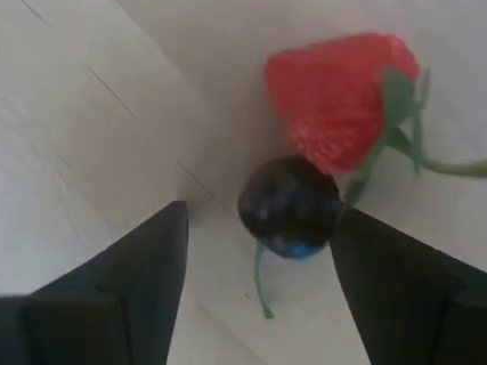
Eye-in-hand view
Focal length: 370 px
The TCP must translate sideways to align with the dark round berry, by 0.4 centimetres right.
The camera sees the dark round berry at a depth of 8.7 centimetres.
